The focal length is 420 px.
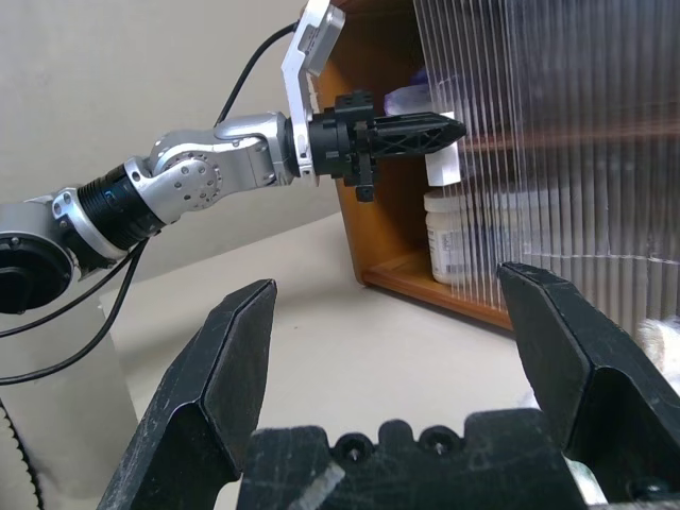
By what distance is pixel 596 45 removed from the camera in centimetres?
25.1

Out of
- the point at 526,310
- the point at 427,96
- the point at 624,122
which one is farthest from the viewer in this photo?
the point at 427,96

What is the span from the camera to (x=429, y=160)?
0.355 m

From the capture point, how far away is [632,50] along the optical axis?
0.238 meters

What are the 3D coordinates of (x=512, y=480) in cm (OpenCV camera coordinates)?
(2.2, 2.9, 5.3)

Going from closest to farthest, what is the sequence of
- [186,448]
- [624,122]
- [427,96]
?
[186,448]
[624,122]
[427,96]

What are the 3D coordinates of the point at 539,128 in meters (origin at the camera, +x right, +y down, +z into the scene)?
(0.140, -0.088, 0.291)

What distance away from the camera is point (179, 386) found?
6.8cm

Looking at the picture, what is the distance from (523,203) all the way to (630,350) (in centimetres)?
27.0

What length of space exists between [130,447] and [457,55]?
1.114 ft

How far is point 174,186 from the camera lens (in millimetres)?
315

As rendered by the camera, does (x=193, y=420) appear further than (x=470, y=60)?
No

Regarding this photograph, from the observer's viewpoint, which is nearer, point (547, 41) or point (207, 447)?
point (207, 447)

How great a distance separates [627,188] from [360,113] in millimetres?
184

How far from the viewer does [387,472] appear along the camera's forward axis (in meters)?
0.057

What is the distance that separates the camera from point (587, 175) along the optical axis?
275 millimetres

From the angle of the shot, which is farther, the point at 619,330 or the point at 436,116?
the point at 436,116

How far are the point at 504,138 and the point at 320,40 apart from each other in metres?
0.155

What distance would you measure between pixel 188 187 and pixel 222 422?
0.914 ft

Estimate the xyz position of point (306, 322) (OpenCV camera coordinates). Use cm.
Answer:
(-3.4, 7.3, 44.1)

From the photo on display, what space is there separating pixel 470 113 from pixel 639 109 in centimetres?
11.5

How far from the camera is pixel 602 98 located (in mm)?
256

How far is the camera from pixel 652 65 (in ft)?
0.763
